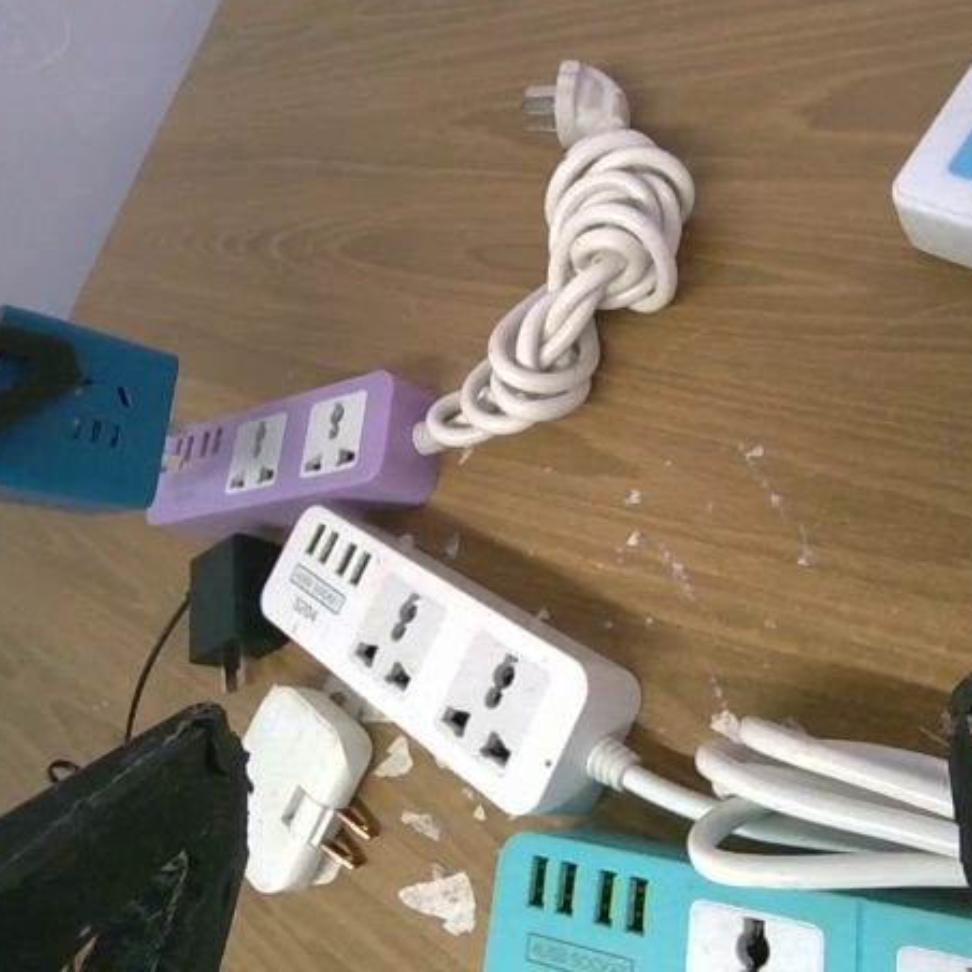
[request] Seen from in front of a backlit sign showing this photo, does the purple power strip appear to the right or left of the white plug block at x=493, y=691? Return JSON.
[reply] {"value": "left"}
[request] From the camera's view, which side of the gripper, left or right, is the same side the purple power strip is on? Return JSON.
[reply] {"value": "left"}
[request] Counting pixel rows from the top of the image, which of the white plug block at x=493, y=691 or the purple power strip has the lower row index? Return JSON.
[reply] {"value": "the purple power strip"}
